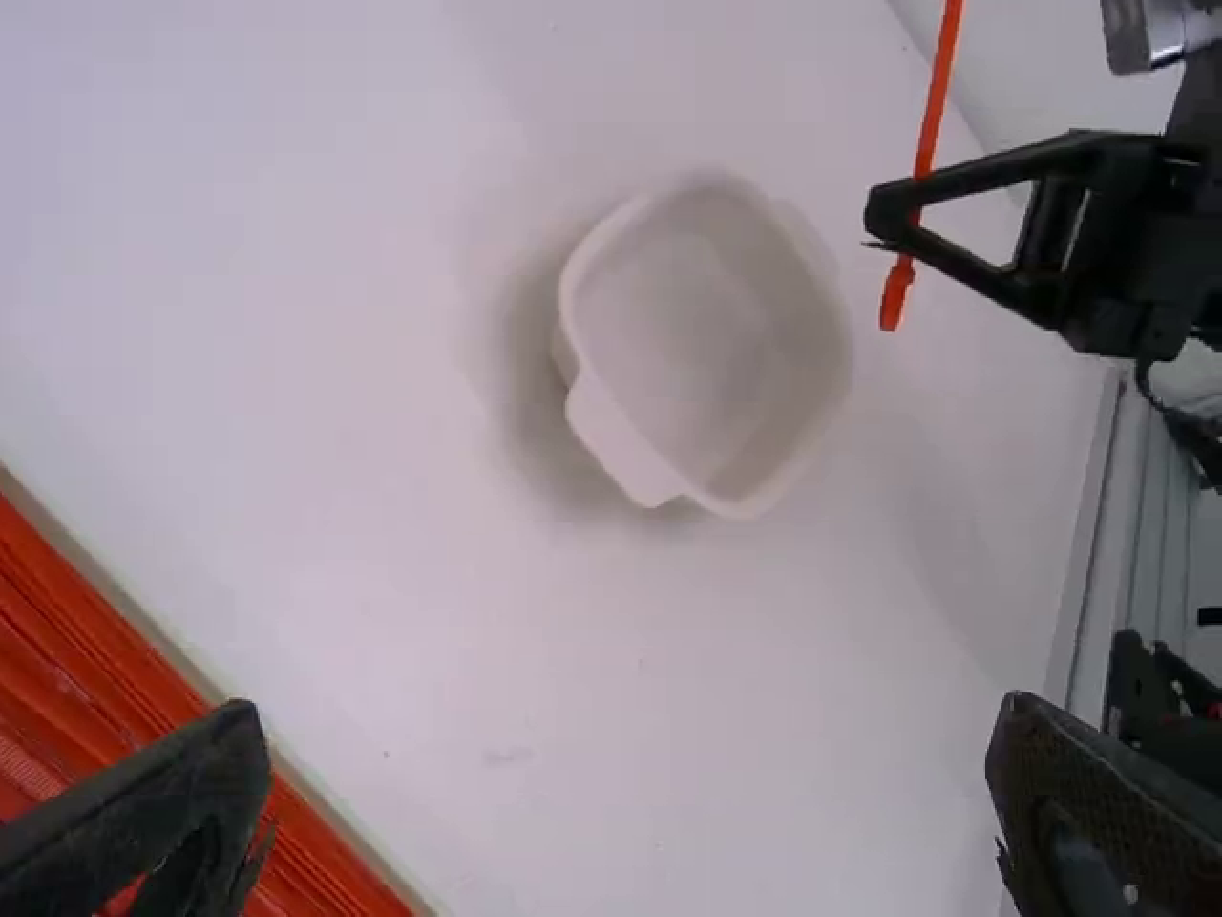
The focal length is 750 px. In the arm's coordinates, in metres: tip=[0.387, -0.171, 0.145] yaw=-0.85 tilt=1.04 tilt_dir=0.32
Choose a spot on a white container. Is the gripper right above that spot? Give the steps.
White container: pixel (701, 348)
Spot straight below the gripper: (311, 791)
Error right in the image ≈ 0.161 m
Error up in the image ≈ 0.223 m
Image right, in the arm's axes = (cos(yaw), sin(yaw)) = (cos(-0.85), sin(-0.85)) = (0.660, -0.751)
Image up, in the arm's axes = (-sin(yaw), cos(yaw)) = (0.751, 0.660)
Move = error right × image right + error up × image up = 0.161 × (0.660, -0.751) + 0.223 × (0.751, 0.660) = (0.274, 0.026) m
Goal = tip + move = (0.387, -0.171) + (0.274, 0.026) = (0.661, -0.145) m
Distance to move = √(0.274² + 0.026²) = 0.275 m
Lined up (within 0.02 m)? 0.275 ≥ 0.02, so no
